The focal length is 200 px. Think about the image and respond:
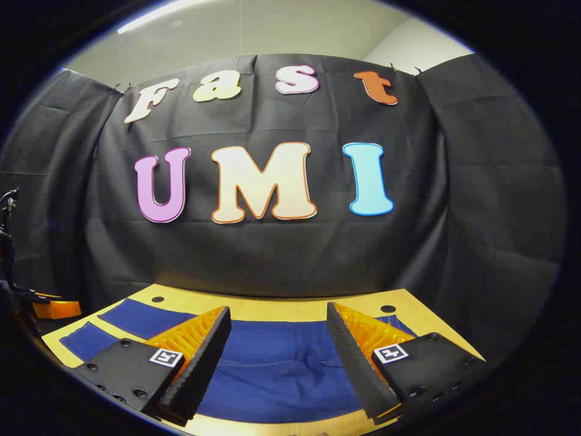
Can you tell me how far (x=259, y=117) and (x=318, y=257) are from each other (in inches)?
25.12

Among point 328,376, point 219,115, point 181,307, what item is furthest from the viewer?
point 219,115

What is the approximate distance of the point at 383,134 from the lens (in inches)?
27.62

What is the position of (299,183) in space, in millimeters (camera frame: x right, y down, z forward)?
(34, -135, 671)

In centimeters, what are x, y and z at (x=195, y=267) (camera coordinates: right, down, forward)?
(-34.9, 20.0, 65.3)

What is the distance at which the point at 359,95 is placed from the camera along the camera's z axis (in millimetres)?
697

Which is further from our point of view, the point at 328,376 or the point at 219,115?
the point at 219,115

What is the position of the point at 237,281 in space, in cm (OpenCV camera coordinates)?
(-18.9, 25.9, 66.9)

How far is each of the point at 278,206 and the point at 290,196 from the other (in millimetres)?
55

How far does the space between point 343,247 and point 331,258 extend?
6.2 centimetres

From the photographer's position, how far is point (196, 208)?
64.5 centimetres

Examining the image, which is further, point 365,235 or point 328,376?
point 365,235

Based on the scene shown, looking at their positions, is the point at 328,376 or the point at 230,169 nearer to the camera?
the point at 328,376

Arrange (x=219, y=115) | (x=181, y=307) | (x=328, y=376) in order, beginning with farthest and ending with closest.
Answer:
1. (x=219, y=115)
2. (x=181, y=307)
3. (x=328, y=376)

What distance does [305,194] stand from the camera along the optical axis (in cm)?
67.2

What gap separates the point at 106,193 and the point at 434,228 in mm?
1485

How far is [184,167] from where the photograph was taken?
65.3 centimetres

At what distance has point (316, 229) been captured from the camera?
0.679 m

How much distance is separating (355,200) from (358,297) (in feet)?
1.379

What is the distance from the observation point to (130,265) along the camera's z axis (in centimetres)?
62.7

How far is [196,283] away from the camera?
661 millimetres

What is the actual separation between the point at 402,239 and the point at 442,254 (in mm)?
276

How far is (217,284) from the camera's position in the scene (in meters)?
0.666
